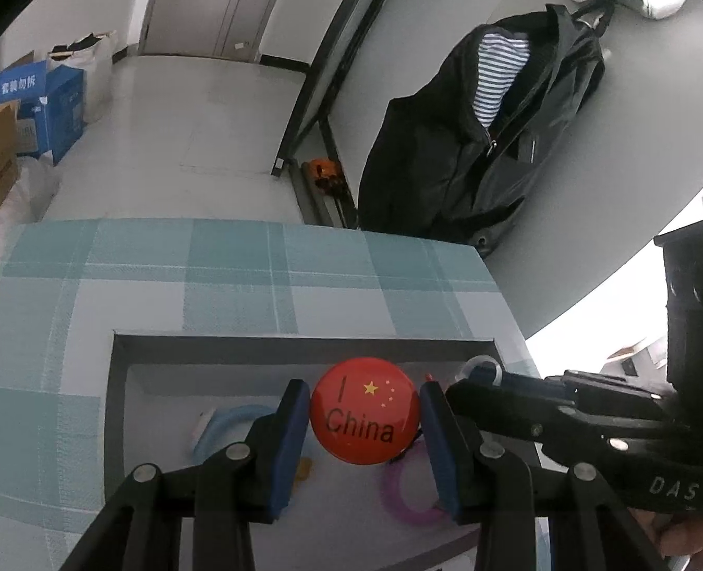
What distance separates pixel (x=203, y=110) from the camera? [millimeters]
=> 1132 millimeters
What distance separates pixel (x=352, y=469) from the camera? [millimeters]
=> 149 millimeters
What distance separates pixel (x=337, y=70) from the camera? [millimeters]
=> 1115 millimeters
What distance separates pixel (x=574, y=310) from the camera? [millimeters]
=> 334 millimeters
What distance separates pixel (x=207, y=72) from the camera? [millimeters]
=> 1421 millimeters
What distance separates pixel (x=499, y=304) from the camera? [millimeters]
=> 294 millimeters
